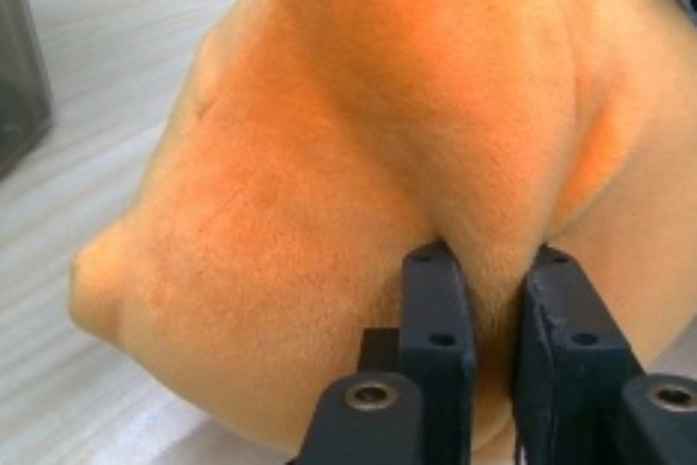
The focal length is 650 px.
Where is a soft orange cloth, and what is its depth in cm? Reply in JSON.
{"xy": [421, 162], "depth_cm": 9.3}
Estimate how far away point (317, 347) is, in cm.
9.9
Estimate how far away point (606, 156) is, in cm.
10.2
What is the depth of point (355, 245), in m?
0.098
